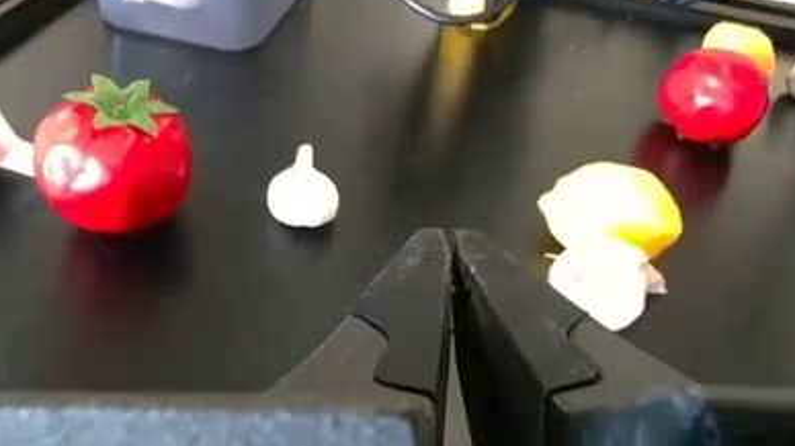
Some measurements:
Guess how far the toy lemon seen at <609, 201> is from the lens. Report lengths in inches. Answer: 12.8 inches
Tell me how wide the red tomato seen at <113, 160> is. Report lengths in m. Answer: 0.069 meters
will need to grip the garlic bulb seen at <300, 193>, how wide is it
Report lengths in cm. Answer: 3.1 centimeters
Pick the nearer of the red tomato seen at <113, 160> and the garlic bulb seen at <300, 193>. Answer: the red tomato
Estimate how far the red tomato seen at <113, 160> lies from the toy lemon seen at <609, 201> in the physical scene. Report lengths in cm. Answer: 23.1 centimeters
